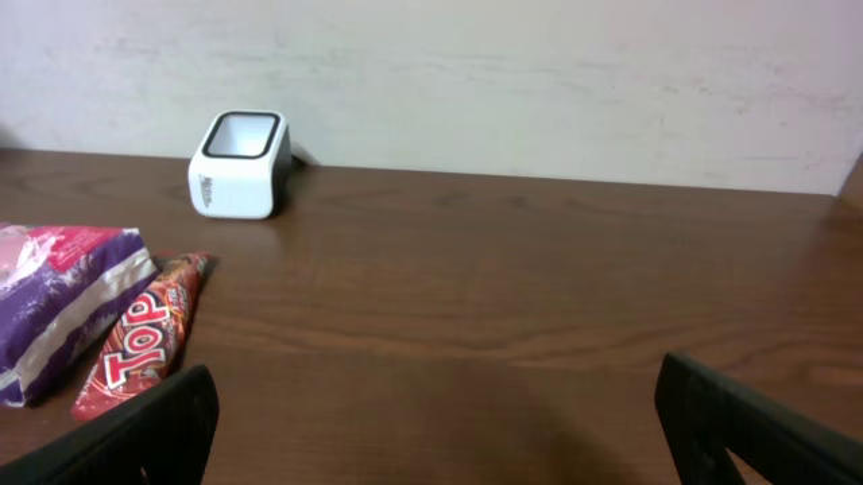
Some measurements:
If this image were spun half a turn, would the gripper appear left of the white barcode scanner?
yes
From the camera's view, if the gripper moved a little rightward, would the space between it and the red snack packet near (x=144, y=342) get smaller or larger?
larger
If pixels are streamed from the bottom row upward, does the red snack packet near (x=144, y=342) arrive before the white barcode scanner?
yes
